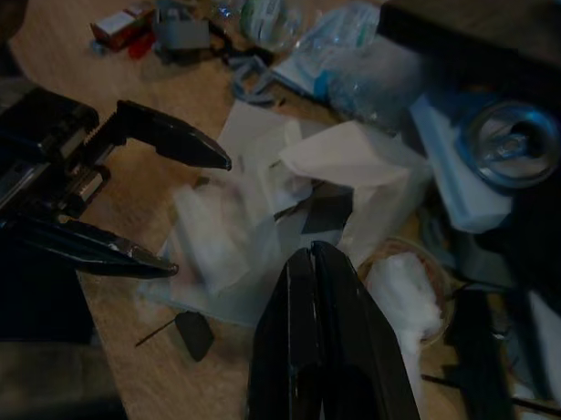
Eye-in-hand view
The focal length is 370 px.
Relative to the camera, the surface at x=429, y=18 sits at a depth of 20 cm.
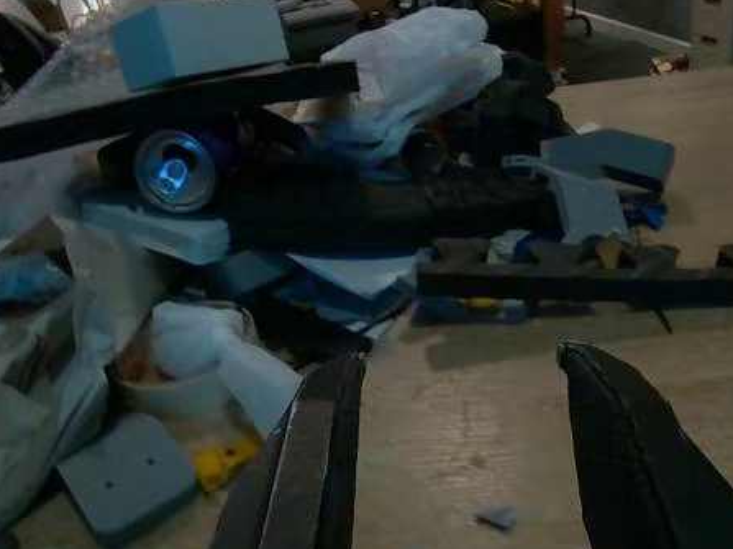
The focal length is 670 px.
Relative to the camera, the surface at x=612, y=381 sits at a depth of 9 cm.
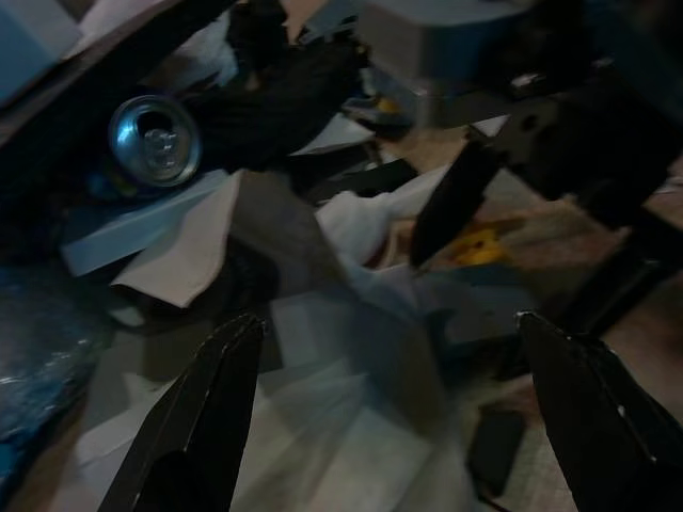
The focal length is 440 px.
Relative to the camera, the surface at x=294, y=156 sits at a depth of 31 cm.
